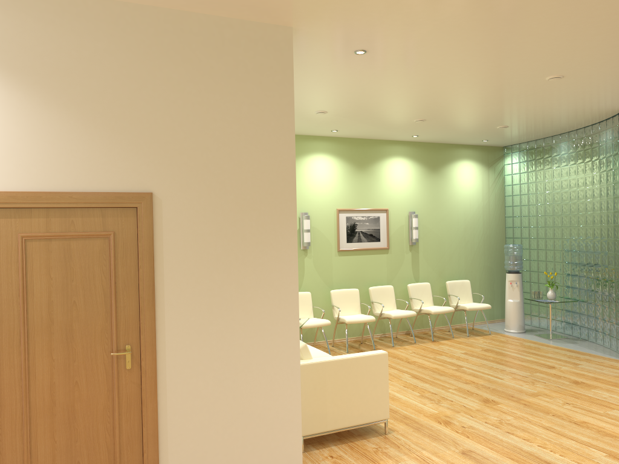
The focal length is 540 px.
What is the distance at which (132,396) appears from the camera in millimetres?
3472

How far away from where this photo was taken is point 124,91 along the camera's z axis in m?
3.45

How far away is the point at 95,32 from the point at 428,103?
165 inches

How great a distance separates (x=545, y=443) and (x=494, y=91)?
12.0 feet

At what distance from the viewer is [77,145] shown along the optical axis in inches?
131

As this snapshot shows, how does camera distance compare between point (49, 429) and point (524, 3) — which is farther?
point (524, 3)

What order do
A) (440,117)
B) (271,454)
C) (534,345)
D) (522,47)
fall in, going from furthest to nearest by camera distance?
1. (534,345)
2. (440,117)
3. (522,47)
4. (271,454)

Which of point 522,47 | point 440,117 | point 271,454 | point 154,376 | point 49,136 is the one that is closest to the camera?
point 49,136

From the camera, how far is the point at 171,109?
11.7 feet

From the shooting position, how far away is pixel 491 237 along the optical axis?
33.3 feet

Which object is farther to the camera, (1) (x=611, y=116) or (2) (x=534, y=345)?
(2) (x=534, y=345)

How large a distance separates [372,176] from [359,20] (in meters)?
5.26

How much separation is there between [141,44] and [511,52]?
10.2 feet

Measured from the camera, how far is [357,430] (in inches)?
194

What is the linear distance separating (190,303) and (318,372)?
4.69 feet

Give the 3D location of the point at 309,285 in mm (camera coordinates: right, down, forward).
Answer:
(5, 851, 8528)

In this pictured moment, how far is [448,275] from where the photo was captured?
9704mm

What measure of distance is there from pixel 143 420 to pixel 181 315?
71cm

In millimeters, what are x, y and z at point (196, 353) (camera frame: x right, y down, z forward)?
(-770, 827, 3640)

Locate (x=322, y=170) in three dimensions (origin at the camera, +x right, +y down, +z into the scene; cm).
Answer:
(21, -100, 863)

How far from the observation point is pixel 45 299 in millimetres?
3258

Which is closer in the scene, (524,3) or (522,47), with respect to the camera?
(524,3)

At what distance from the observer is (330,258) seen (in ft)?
28.5
